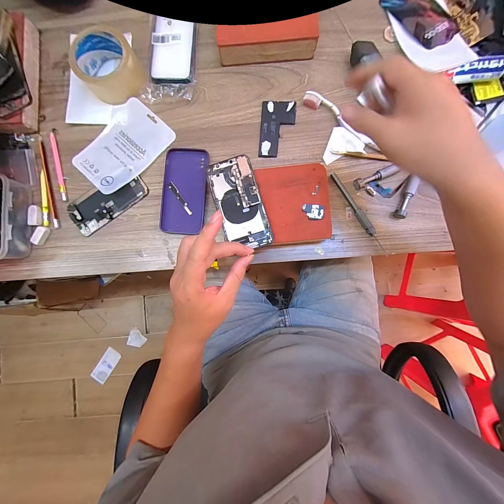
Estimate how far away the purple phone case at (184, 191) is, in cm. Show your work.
Edge pixels: (188, 148), (181, 235)
True size across the line of sight ≈ 14.7 cm
Apparent size = √((188 - 181)² + (235 - 148)²) = 87 px
Focal length ≈ 230 px
Distance from the camera = focal length · true size / apparent size = 230 · 14.7 / 87 = 38.9 cm
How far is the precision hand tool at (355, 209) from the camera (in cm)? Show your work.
Edge pixels: (330, 174), (375, 236)
True size across the line of sight ≈ 12.4 cm
Apparent size = √((375 - 330)² + (236 - 174)²) = 77 px
Distance from the camera = focal length · true size / apparent size = 230 · 12.4 / 77 = 37.0 cm
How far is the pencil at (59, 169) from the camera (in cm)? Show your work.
Edge pixels: (51, 129), (64, 201)
True size across the line of sight ≈ 12.8 cm
Apparent size = √((64 - 51)² + (201 - 129)²) = 73 px
Distance from the camera = focal length · true size / apparent size = 230 · 12.8 / 73 = 40.3 cm
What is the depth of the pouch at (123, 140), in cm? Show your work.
Edge pixels: (155, 114), (89, 182)
True size across the line of sight ≈ 16.2 cm
Apparent size = √((155 - 89)² + (182 - 114)²) = 95 px
Distance from the camera = focal length · true size / apparent size = 230 · 16.2 / 95 = 39.2 cm
